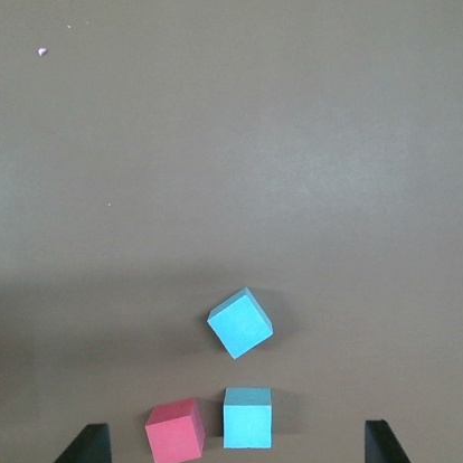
[INFO] the red block @ column 173, row 427 L-R distance from jaws: left 10.5 cm
[INFO] the light blue cube @ column 238, row 321 L-R distance from jaws: left 2.1 cm
[INFO] Wrist-cam up/down from the tool axis toward the red block @ column 173, row 427: down
